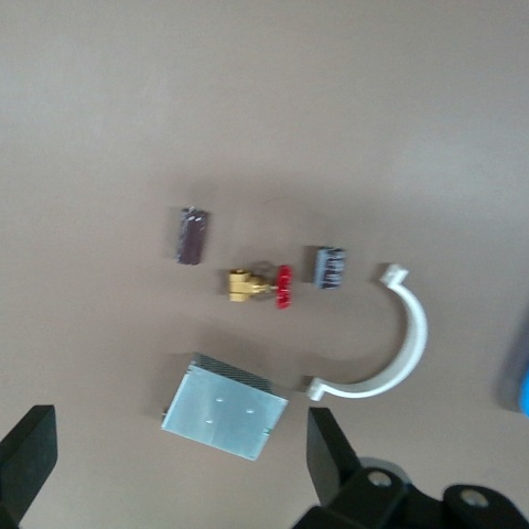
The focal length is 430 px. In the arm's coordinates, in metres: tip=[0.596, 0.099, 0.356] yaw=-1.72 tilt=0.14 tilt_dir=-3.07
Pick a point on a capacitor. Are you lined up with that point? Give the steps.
Capacitor: at (193, 236)
Going straight down, the gripper lands at: (189, 257)
Error right in the image ≈ 0.005 m
Error up in the image ≈ 0.024 m
Image right, in the arm's axes = (cos(yaw), sin(yaw)) = (cos(-1.72), sin(-1.72)) = (-0.149, -0.989)
Image up, in the arm's axes = (-sin(yaw), cos(yaw)) = (0.989, -0.149)
Move = error right * image right + error up * image up = 0.005 * (-0.149, -0.989) + 0.024 * (0.989, -0.149) = (0.023, -0.009) m
New position = tip + move = (0.596, 0.099) + (0.023, -0.009) = (0.619, 0.090) m
Length of the move = sqrt(0.023^2 + (-0.009)^2) = 0.025 m
Lined up (within 0.02 m)? 0.025 >= 0.02, so no
